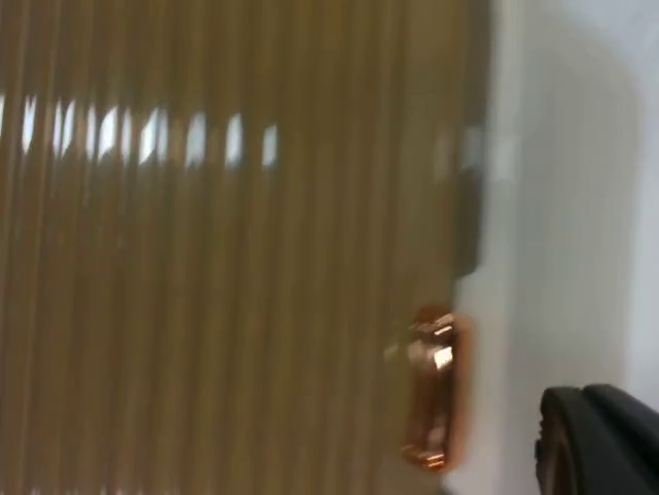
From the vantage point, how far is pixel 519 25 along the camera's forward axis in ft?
0.95

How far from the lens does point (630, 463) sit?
0.292ft

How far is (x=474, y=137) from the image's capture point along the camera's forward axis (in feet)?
0.99

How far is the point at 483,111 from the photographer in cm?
30.1

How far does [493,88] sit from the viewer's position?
0.30 m

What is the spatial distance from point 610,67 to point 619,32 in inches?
0.61

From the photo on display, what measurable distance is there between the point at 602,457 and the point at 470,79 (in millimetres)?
241

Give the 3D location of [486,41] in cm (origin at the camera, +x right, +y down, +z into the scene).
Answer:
(7.2, -10.2, 29.8)

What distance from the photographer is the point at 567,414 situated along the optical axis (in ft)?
0.34

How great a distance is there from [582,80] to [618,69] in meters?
0.01

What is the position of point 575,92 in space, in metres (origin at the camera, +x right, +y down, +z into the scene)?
(0.103, -0.071, 0.272)

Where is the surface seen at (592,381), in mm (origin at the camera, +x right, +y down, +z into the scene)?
(106, 50, 262)

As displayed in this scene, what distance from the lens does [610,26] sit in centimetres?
26.8

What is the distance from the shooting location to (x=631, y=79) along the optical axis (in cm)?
26.1

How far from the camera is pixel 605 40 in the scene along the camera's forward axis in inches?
10.56
